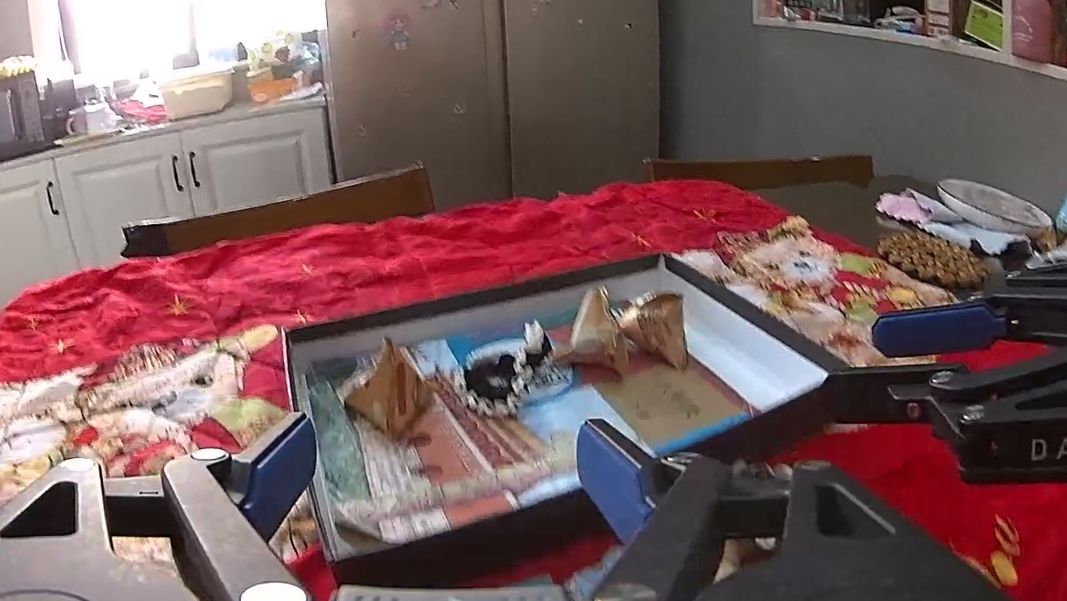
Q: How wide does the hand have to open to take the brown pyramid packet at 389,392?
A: 4.3 centimeters.
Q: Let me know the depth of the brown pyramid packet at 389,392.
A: 34.6 centimeters.
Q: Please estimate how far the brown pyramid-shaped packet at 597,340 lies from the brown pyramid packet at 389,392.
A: 14.3 centimeters.
